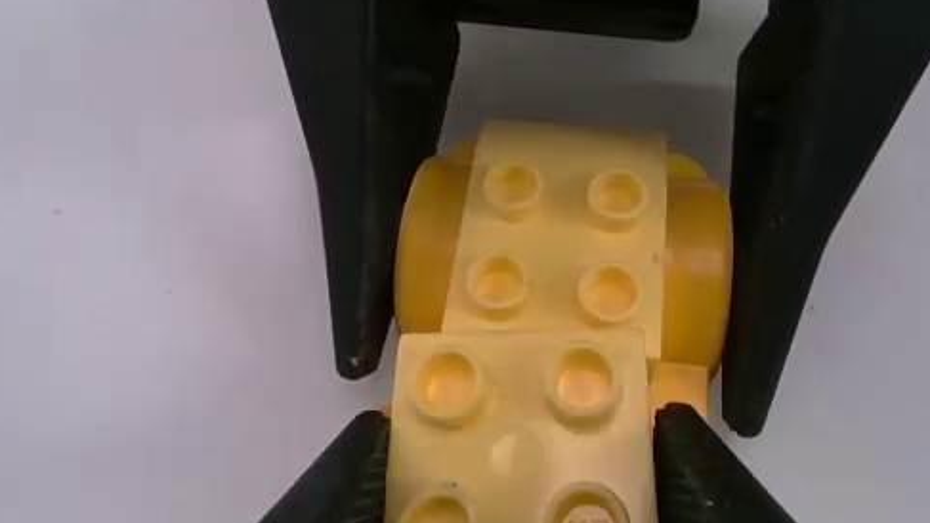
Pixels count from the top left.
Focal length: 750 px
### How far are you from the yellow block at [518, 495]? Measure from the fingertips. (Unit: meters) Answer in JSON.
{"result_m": 0.009}

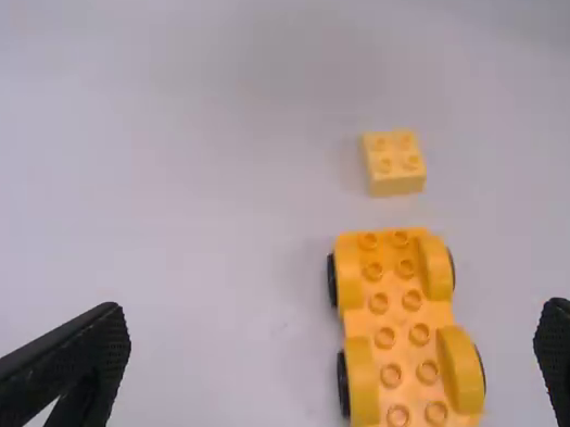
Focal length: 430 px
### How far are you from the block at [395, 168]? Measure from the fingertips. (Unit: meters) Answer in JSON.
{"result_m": 0.164}

